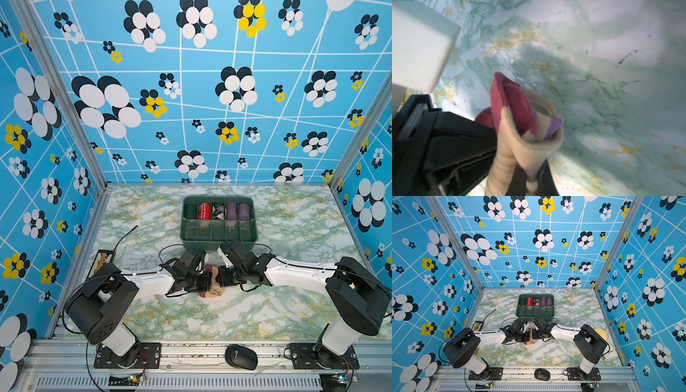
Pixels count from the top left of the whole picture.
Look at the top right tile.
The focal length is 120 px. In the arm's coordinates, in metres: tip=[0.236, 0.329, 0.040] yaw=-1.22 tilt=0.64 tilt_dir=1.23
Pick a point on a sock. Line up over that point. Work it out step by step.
Sock: at (520, 117)
Spot straight below the gripper: (541, 139)
Error right in the picture: about 0.008 m, after correcting for the viewing angle (in raw pixels, the point is left of the landing spot)
Error up in the picture: about 0.036 m
Picture right, in the arm's axes = (cos(yaw), sin(yaw)) = (cos(-1.22), sin(-1.22)) = (0.344, -0.939)
Picture up, in the arm's axes = (-sin(yaw), cos(yaw)) = (0.939, 0.344)
Move = error right * picture right + error up * picture up = 0.008 * (0.344, -0.939) + 0.036 * (0.939, 0.344) = (0.037, 0.005) m
New position = tip + move = (0.236, 0.329) + (0.037, 0.005) = (0.273, 0.334) m
Distance to move = sqrt(0.037^2 + 0.005^2) = 0.037 m
Lined up before moving (within 0.02 m)? 0.037 >= 0.02, so no
